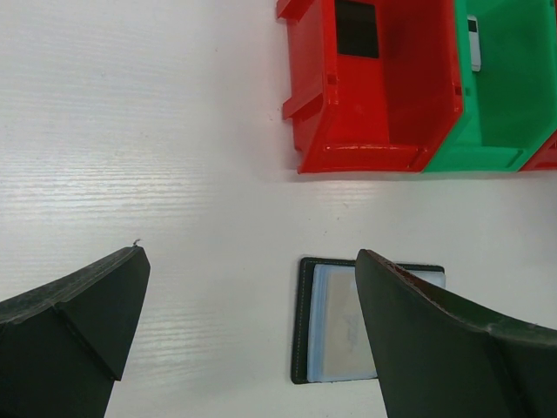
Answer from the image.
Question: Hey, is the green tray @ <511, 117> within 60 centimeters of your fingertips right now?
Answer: Yep.

